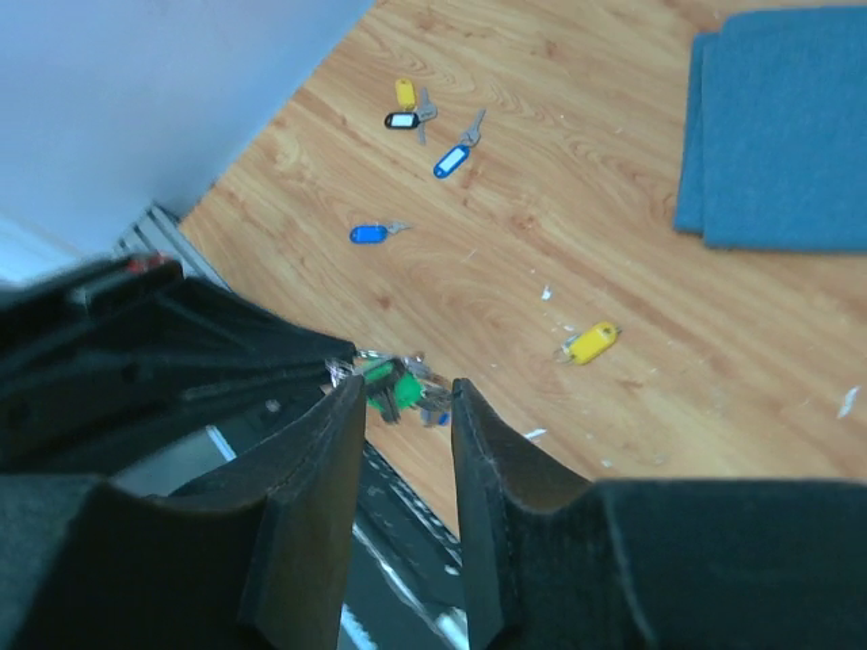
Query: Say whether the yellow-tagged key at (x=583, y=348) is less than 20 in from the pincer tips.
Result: Yes.
